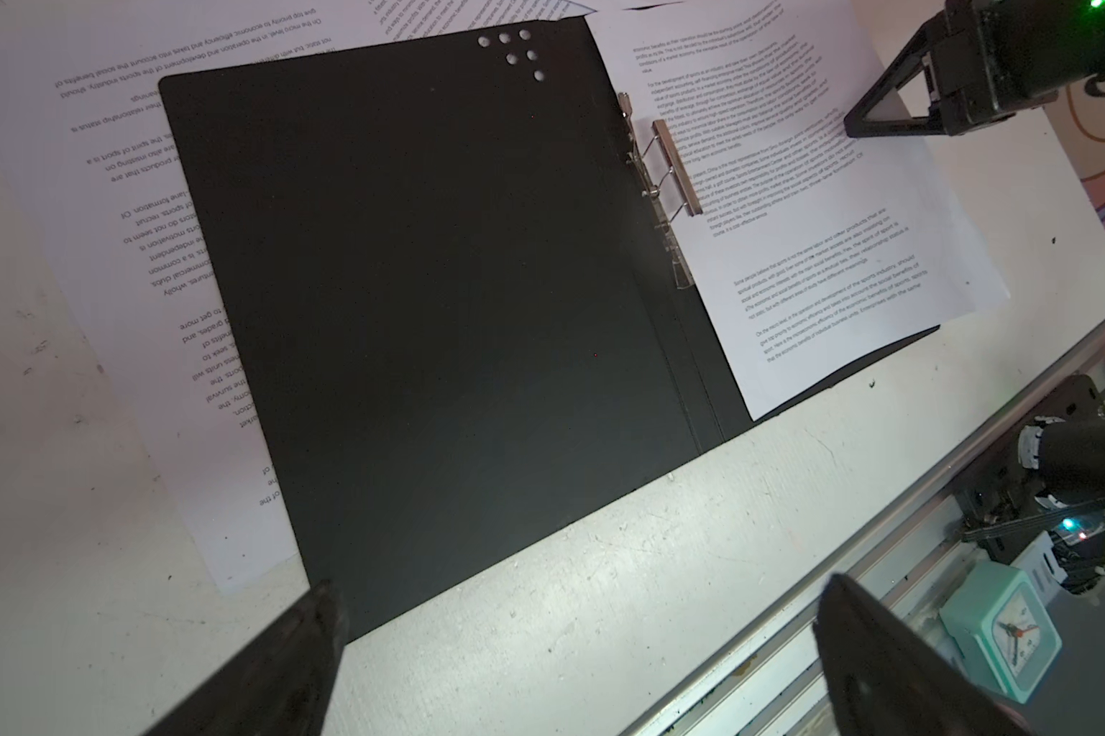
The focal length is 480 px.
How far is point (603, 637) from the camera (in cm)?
28.5
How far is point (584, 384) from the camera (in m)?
0.309
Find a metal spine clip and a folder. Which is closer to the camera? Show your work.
Metal spine clip: pixel (691, 206), depth ≈ 33.2 cm
Folder: pixel (484, 365), depth ≈ 29.4 cm
Depths: 29.4 < 33.2
Closer: folder
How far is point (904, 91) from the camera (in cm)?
45.1
